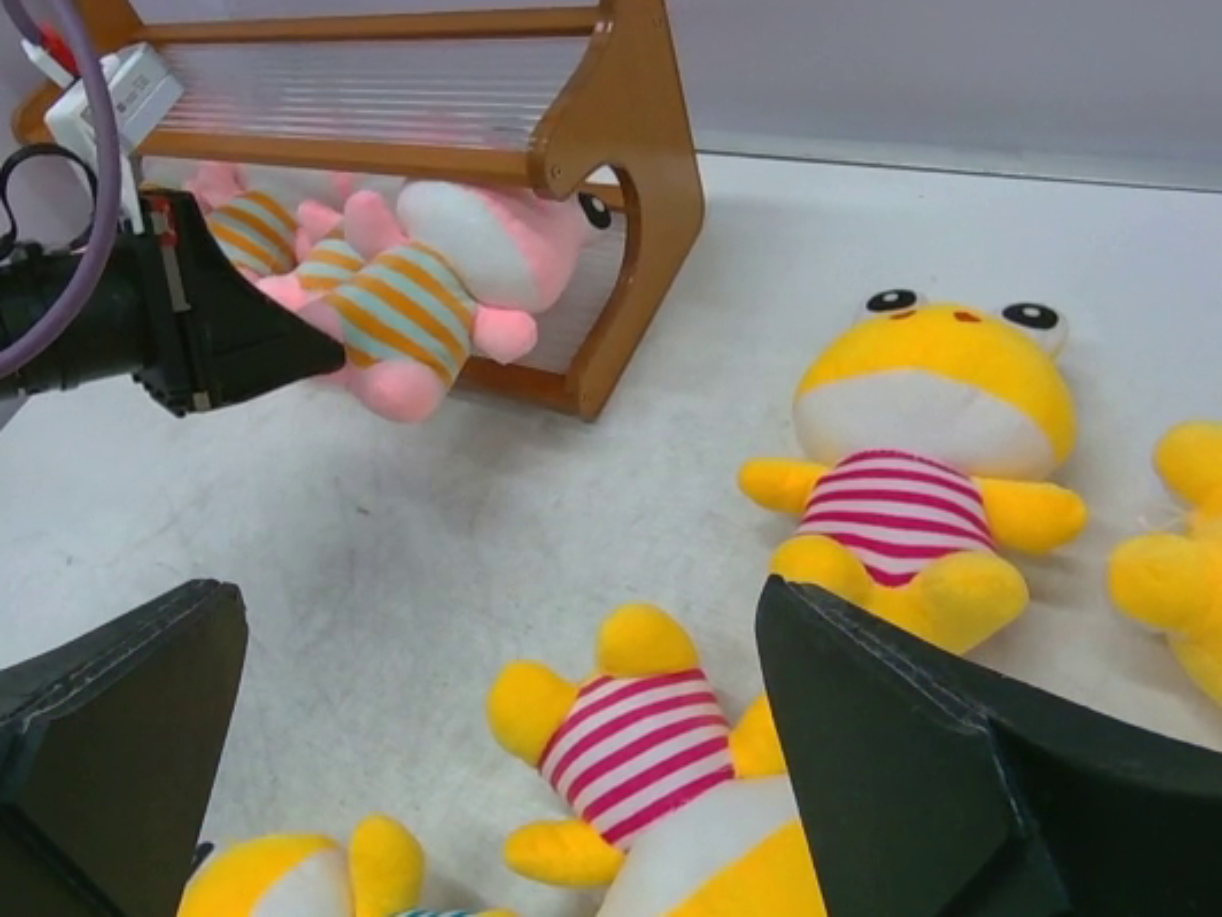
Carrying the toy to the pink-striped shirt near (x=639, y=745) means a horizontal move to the left in the frame.
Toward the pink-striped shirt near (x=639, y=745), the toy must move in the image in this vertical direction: down.
